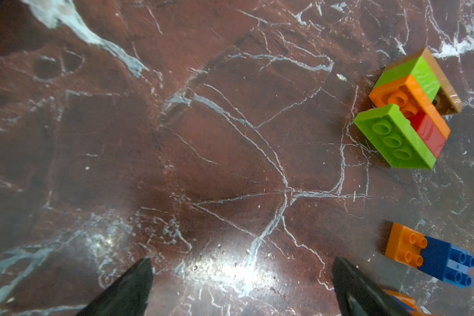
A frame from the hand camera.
<question>How much should the claw move across and up or down to aim at the orange plate at x=402, y=92? Round it. Reply in plain English.</question>
<answer>Relative to where the gripper currently aims, the orange plate at x=402, y=92 lies 5 inches right and 3 inches up.</answer>
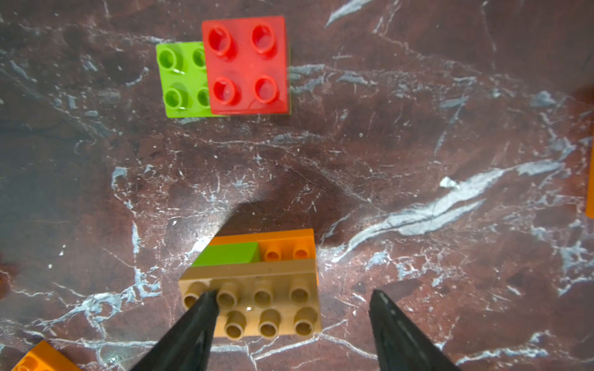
<question>How much should the claw move across and up or down to aim at the lego at x=244, y=43? Round it. Reply in plain English.</question>
<answer>Relative to where the gripper currently aims, the lego at x=244, y=43 lies 1 inch left and 4 inches up.</answer>
